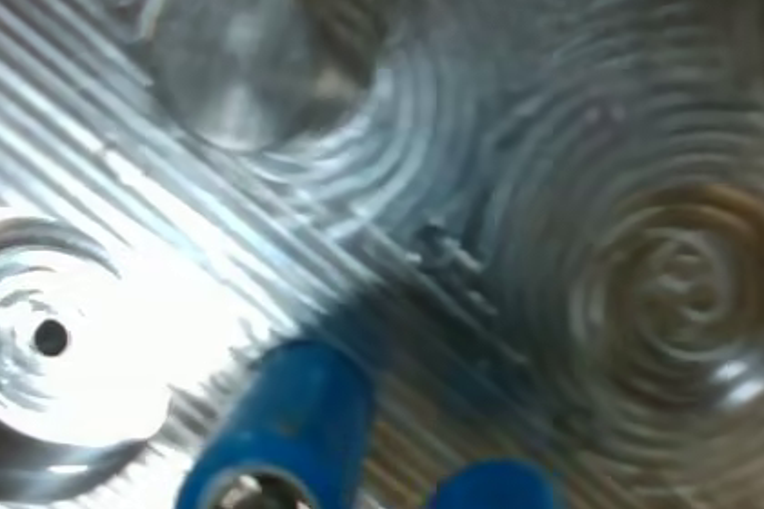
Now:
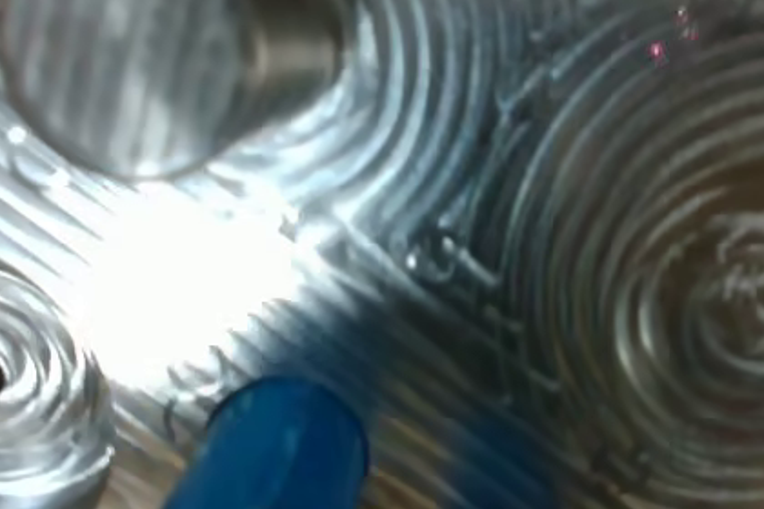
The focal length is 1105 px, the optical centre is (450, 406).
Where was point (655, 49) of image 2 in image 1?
[603, 100]
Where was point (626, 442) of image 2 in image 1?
[580, 407]
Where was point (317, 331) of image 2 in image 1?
[338, 305]
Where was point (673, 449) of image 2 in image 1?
[618, 415]
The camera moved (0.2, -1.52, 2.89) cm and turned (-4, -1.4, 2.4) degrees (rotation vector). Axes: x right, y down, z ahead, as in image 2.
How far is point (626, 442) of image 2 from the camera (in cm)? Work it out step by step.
Same point in image 1: (580, 407)
Lens distortion: small
With the camera's turn undone = (580, 407) rotated by (4, 1.4, -2.4) degrees = (606, 324)
Shift in y = 324 - 442 = -118 px
Pixels from centre = 324 - 406 = -82 px
Depth = (focal length * move down - pixels from centre * move ahead) / shift = (1105 * (-1.52) - (-82) * 2.89) / (-118) = (-1679.6 - (-236.98)) / (-118) = -1442.62 / (-118) = 12.2 cm
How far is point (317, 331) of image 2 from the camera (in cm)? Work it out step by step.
Same point in image 1: (338, 305)
Lens distortion: small
With the camera's turn undone = (338, 305) rotated by (4, 1.4, -2.4) degrees = (359, 231)
Shift in y = 231 - 331 = -100 px
Pixels from centre = 231 - 406 = -175 px
Depth = (focal length * move down - pixels from centre * move ahead) / shift = (1105 * (-1.52) - (-175) * 2.89) / (-100) = (-1679.6 - (-505.75)) / (-100) = -1173.85 / (-100) = 11.7 cm
